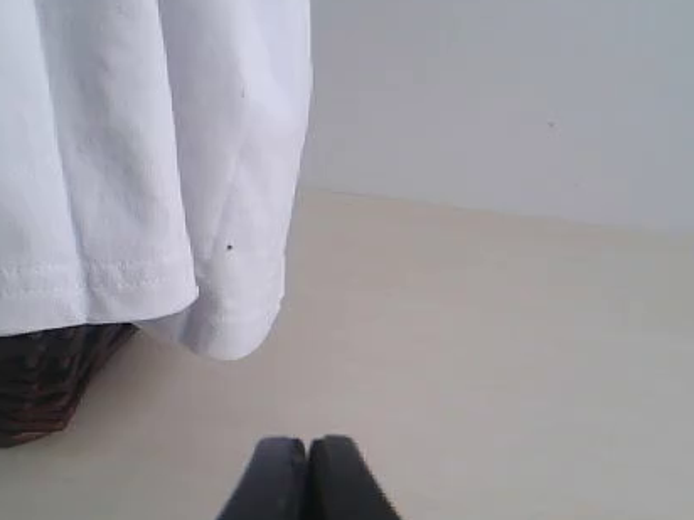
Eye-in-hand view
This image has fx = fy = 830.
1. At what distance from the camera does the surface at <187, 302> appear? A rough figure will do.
About 11 inches.
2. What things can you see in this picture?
White fabric, a dark woven basket, a pale flat surface, a plain light wall and the dark tips of a gripper.
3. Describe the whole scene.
White cloth hangs down on the left, partly covering a dark woven basket. The basket rests on a pale beige surface that is mostly empty, with a plain light wall behind it. The dark tips of a gripper show at the bottom edge.
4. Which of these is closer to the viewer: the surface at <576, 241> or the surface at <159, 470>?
The surface at <159, 470> is closer.
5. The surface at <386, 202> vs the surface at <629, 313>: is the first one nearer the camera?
No
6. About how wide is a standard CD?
A standard CD is about 12 centimetres across.
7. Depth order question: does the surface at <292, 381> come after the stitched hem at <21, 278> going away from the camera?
Yes
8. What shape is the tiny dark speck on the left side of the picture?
Round
